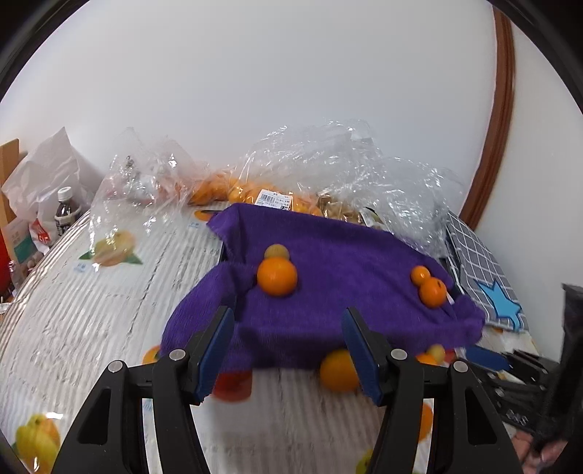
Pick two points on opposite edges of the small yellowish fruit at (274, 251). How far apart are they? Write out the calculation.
Physical size ≈ 2.6 cm
Edges: (265, 251), (288, 252)
Size in pixels = √((288 − 265)² + (252 − 251)²) = 23 px
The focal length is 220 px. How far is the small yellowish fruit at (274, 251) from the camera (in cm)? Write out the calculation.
Distance = focal length × physical size ÷ size in pixels = 220 × 2.6 ÷ 23 = 24.9 cm
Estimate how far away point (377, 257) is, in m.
0.337
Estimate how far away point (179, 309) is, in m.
0.149
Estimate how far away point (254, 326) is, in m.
0.144
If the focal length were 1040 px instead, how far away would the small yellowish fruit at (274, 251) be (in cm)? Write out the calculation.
Distance = focal length × physical size ÷ size in pixels = 1040 × 2.6 ÷ 23 = 117.6 cm
